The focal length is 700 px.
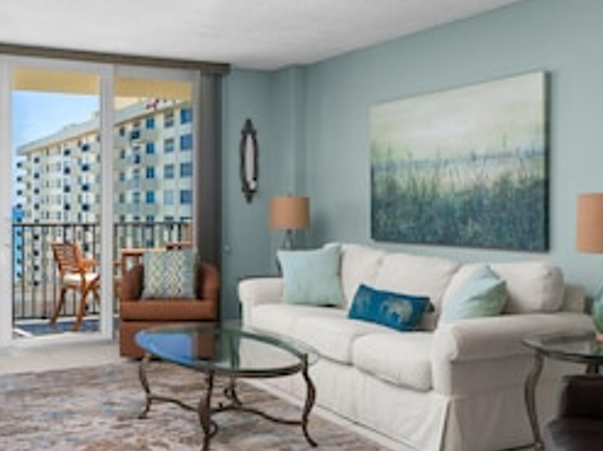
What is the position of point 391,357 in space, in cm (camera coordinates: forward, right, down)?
(377, 44, 68)

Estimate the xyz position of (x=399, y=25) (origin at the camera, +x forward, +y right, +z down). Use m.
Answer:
(5.15, 0.66, -1.43)

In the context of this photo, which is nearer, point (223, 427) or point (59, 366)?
point (223, 427)

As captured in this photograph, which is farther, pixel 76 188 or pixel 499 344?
pixel 76 188

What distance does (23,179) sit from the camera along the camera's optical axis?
547 centimetres

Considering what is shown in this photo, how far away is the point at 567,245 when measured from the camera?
4439 millimetres

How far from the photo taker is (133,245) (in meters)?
6.88

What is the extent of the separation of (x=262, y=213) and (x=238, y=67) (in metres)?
1.40

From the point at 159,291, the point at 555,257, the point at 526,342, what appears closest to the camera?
the point at 526,342

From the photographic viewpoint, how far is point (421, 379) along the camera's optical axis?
361 centimetres

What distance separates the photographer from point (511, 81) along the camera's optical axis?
4640 mm

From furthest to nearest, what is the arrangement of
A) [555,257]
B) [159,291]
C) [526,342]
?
[159,291] → [555,257] → [526,342]

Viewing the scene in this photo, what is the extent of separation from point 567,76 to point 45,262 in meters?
4.71

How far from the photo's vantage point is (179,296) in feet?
18.0

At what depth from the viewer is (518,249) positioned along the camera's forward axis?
15.3ft

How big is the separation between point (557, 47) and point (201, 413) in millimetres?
2977

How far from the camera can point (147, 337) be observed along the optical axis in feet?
12.9

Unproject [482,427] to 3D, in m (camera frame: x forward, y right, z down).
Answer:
(3.60, 0.84, 0.98)

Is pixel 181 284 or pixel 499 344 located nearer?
pixel 499 344

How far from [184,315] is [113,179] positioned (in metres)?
1.39

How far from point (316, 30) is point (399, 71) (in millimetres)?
766

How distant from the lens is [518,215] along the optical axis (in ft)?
15.2

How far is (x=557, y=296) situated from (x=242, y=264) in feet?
10.6
